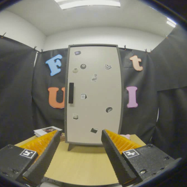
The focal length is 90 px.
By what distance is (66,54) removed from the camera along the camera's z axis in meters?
1.094

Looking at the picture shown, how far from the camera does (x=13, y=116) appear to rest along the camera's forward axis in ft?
2.380

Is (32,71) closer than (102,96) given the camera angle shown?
No

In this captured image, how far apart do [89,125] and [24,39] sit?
2042mm

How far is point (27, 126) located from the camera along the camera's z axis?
0.927 m

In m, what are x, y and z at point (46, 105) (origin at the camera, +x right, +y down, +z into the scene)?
(-0.640, 0.183, 1.081)

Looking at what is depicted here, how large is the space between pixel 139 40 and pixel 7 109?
8.836 ft

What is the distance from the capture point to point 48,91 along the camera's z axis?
1100mm

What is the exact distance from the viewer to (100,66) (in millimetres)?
543

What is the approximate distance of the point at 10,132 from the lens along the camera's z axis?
62.2 centimetres

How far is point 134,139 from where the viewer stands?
0.747 meters

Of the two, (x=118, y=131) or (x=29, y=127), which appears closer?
(x=118, y=131)

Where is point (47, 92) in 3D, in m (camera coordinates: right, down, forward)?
(-0.613, -0.014, 1.100)

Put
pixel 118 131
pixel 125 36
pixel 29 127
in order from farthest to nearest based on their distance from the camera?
pixel 125 36, pixel 29 127, pixel 118 131

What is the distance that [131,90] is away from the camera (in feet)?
3.491

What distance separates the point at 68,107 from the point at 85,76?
0.247m

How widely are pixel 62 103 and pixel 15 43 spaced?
1.174 meters
